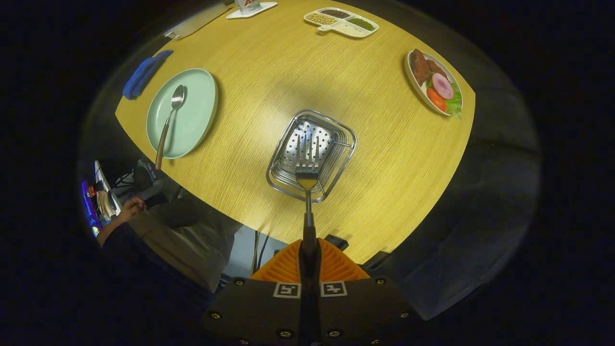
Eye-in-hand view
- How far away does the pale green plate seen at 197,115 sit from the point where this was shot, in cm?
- 21.5 centimeters.
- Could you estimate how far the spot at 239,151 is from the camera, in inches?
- 10.0 inches.
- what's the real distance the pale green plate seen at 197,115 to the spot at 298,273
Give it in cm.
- 32.1 centimeters.
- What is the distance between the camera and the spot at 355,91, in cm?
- 23.4 centimeters.
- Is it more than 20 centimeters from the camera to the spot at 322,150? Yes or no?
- Yes.
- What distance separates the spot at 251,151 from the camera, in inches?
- 10.0 inches.
